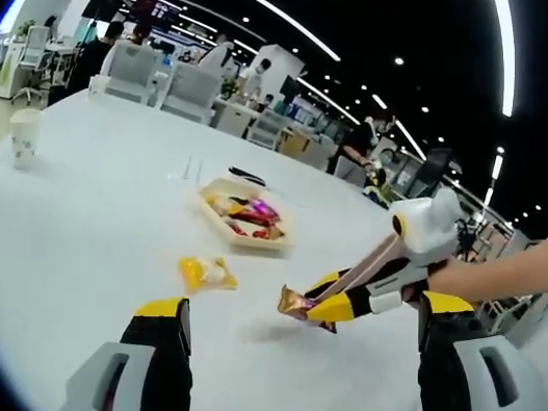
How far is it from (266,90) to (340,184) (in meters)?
4.196

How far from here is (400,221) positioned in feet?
0.667

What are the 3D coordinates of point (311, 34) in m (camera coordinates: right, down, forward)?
(0.572, -3.049, 3.048)

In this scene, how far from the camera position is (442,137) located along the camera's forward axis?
398.0 cm

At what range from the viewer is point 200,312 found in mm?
220

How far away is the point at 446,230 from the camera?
6.82 inches

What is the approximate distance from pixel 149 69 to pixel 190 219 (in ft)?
5.382

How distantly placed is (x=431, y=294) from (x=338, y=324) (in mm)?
253

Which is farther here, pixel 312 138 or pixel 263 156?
pixel 312 138

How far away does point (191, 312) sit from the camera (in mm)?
214

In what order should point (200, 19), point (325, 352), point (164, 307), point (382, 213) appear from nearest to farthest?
point (164, 307), point (325, 352), point (382, 213), point (200, 19)

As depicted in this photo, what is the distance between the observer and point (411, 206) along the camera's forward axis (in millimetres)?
201

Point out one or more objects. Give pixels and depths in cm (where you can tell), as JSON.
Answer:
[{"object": "tray", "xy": [218, 220], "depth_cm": 34.8}, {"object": "candy", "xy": [205, 274], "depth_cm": 25.5}, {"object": "paper cup", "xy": [23, 137]}]

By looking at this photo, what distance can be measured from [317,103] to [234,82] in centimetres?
281.2

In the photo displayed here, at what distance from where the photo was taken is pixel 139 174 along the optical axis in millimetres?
377

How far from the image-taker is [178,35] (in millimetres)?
4571

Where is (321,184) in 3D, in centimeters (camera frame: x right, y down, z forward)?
(23.9, -10.4, 108.5)

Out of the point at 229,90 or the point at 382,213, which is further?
the point at 229,90
